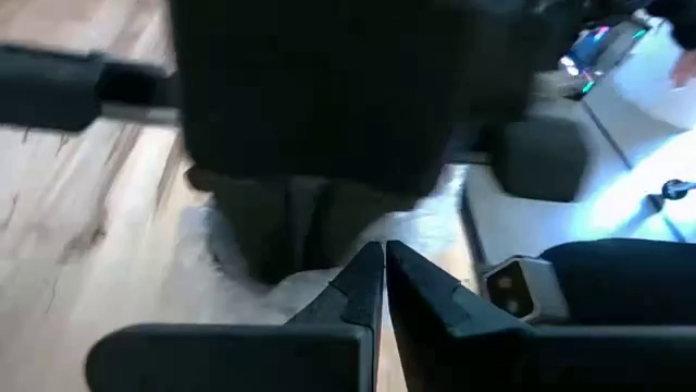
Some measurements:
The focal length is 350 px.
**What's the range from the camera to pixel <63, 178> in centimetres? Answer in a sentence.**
The distance from the camera to pixel <63, 178> is 23.4cm.

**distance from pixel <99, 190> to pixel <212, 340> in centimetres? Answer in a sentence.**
The 3D distance between pixel <99, 190> and pixel <212, 340> comes to 25.5cm.

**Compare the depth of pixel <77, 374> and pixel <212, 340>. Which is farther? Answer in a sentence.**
When pixel <77, 374> and pixel <212, 340> are compared by camera distance, the farther is pixel <77, 374>.

